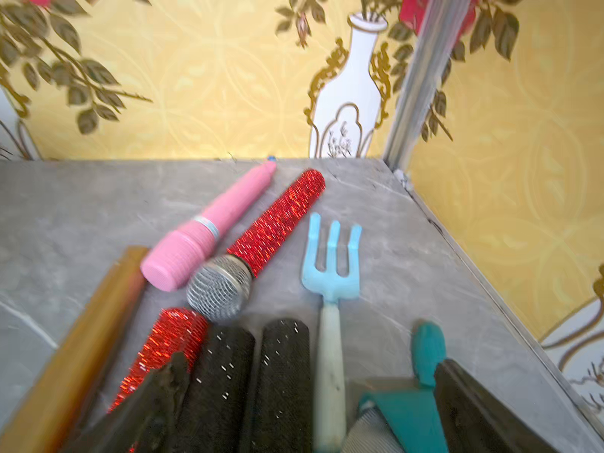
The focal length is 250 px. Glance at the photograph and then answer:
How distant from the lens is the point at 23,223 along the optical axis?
28.5 centimetres

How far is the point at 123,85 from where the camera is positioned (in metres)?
0.372

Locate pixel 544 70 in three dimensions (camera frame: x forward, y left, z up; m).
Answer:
(0.271, -0.260, 0.157)

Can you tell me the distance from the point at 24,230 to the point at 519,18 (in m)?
0.591

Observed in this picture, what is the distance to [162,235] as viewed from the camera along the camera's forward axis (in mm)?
295

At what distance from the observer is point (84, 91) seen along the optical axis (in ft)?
1.207

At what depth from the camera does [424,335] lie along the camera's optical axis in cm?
22.9

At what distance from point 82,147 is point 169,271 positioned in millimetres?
333

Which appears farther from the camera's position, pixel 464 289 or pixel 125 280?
pixel 464 289

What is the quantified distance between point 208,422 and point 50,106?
46.7 cm

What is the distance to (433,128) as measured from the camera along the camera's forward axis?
0.421 meters

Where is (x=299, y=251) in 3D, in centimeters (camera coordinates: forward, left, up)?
(29.8, 0.2, -2.8)

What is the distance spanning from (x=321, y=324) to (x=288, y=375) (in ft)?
0.202

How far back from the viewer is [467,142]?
1.224 feet

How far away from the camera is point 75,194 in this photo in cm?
32.9

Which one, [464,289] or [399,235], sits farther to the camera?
[399,235]

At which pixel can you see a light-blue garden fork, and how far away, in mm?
[329, 267], 279 mm

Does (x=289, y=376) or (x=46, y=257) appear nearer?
(x=289, y=376)
